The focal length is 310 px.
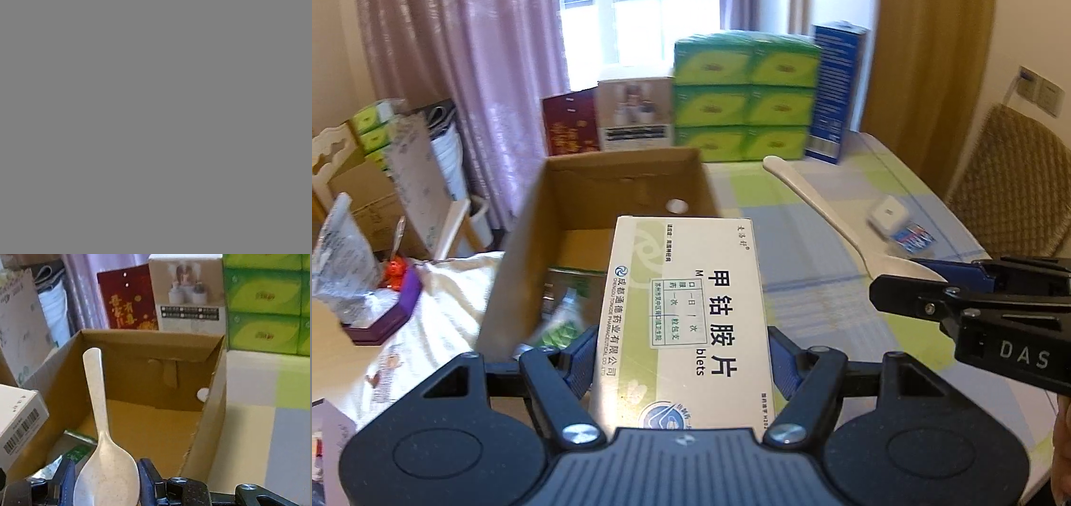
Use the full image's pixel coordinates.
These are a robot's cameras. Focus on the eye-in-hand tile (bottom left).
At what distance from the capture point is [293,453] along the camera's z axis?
379 mm

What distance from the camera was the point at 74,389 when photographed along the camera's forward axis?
0.451 metres

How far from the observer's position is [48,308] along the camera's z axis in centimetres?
140.9

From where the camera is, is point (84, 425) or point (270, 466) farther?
point (84, 425)

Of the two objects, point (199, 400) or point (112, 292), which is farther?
point (112, 292)

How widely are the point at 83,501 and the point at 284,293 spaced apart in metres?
0.481

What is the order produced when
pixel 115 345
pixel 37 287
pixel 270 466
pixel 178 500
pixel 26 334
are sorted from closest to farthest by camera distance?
pixel 178 500 → pixel 270 466 → pixel 115 345 → pixel 26 334 → pixel 37 287

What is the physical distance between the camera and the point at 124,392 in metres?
0.492

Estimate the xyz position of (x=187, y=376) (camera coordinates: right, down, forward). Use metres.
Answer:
(0.045, -0.004, 0.433)

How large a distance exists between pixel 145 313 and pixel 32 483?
530 millimetres

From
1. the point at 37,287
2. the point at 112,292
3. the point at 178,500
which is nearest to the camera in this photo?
the point at 178,500

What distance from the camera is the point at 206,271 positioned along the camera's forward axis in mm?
510

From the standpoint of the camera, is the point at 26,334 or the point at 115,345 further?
the point at 26,334

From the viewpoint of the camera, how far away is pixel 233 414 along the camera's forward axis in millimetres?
454

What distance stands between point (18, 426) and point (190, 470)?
0.442 feet

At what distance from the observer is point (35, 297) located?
4.256 ft

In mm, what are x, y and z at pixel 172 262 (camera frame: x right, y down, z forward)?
(33, -199, 518)

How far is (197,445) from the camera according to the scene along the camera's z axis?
262mm

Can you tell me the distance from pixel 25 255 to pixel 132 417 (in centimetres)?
159.1

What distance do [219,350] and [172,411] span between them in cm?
12.8

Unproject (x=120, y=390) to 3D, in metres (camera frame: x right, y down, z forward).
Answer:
(-0.053, 0.016, 0.491)

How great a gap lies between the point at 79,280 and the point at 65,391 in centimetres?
127.6

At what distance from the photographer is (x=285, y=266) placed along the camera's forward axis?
46.0 cm
